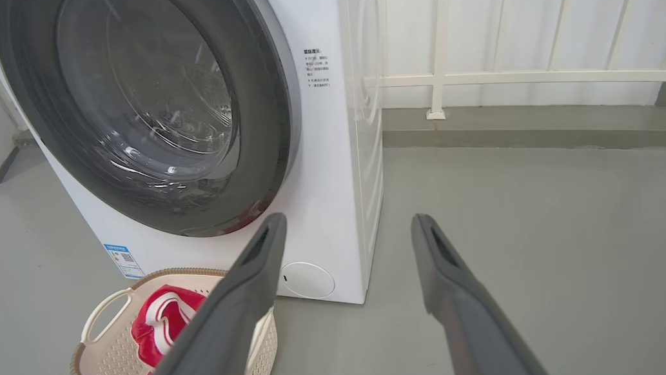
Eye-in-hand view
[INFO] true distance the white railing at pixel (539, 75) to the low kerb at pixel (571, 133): 22.9 cm.
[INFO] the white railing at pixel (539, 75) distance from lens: 107.9 cm.
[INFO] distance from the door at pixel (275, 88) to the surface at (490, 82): 101.4 cm.
